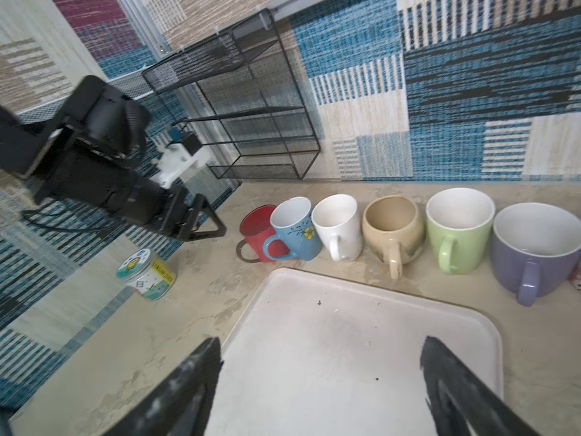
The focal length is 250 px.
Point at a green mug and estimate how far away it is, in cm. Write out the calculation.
Pixel: (460, 209)
Opposite edges: (459, 188), (464, 272)
Span in the image = sqrt((464 - 459)**2 + (272 - 188)**2) = 84 px
True span ~ 11.7 cm
Depth = focal length * true span / span in the image = 250 * 11.7 / 84 = 34.8 cm
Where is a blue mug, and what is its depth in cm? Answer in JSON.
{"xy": [305, 246], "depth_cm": 46.9}
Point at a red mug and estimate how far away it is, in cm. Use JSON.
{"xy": [256, 229], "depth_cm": 49.4}
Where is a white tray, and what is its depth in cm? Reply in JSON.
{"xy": [307, 355], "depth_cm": 36.4}
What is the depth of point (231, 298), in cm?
50.1
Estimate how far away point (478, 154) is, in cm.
51.0
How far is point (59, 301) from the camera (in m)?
0.57
